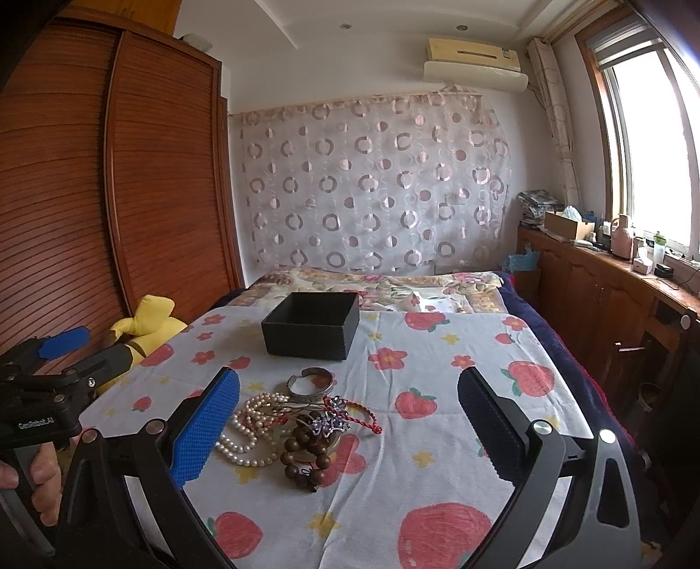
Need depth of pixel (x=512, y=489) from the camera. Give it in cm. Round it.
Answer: about 16 centimeters
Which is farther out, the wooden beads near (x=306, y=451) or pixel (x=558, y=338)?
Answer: pixel (x=558, y=338)
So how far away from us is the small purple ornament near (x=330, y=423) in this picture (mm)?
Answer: about 242 millimeters
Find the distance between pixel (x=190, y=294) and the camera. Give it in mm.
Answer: about 1100 millimeters
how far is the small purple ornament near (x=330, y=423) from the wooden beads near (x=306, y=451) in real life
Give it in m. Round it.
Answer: about 0.04 meters
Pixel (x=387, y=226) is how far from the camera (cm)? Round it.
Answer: about 213 centimeters
